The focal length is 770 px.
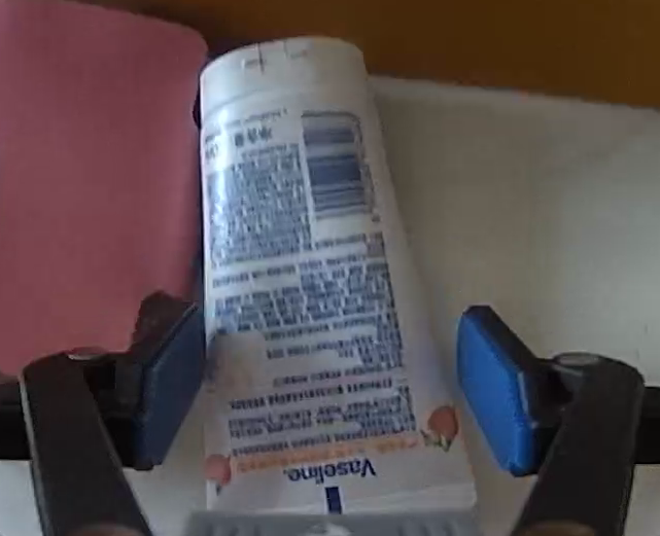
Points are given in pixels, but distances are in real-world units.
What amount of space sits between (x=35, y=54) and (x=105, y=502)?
0.132 m

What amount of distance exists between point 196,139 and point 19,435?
9.5 cm

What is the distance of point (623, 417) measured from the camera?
0.266 feet

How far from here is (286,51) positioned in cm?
16.7

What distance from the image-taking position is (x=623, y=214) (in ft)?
0.493

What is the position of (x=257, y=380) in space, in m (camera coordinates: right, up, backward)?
(-0.012, -0.019, -0.127)

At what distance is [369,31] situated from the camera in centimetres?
17.2

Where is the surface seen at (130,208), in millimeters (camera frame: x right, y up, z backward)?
(-42, 12, -159)

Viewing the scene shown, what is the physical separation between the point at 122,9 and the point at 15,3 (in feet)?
0.093

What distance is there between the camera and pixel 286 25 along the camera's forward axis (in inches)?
6.95

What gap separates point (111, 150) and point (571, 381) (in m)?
0.111

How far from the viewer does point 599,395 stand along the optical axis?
85 millimetres

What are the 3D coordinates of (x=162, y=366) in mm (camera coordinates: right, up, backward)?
(-23, -14, -106)

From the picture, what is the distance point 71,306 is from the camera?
146mm

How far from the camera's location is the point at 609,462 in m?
0.072

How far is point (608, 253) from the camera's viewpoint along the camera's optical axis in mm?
148
